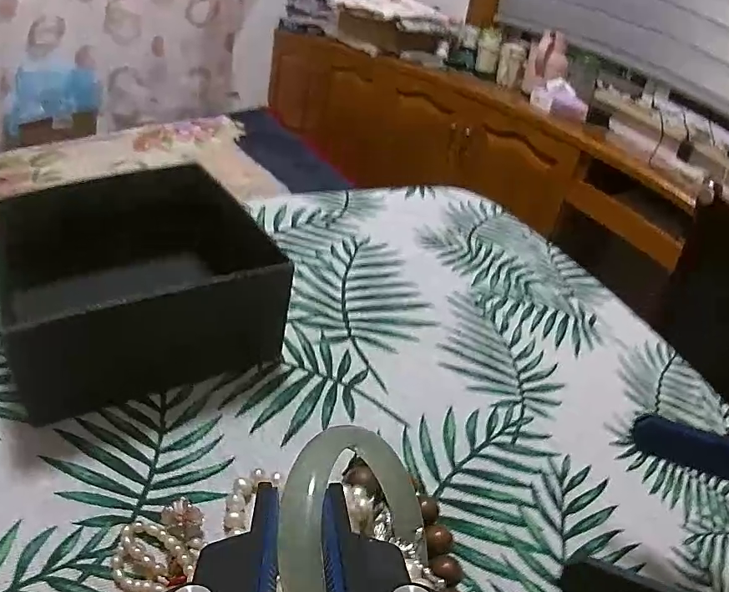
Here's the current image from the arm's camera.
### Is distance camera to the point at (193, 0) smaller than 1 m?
No

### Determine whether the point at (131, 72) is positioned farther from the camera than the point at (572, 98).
Yes

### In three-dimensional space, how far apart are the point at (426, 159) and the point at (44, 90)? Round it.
Approximately 1.4 m

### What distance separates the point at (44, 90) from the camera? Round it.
Approximately 1.6 m

